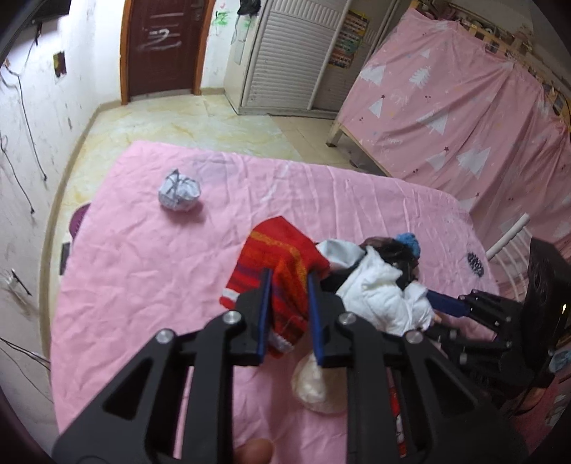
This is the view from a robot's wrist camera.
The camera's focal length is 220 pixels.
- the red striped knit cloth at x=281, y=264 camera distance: 4.7 inches
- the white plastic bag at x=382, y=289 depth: 4.8 inches
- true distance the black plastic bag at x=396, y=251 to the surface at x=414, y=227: 4.8 inches
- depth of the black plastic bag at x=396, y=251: 6.7 inches
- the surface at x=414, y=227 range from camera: 10.4 inches
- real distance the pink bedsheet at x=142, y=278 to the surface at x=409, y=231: 11.5 inches
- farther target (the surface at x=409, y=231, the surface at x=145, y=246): the surface at x=409, y=231
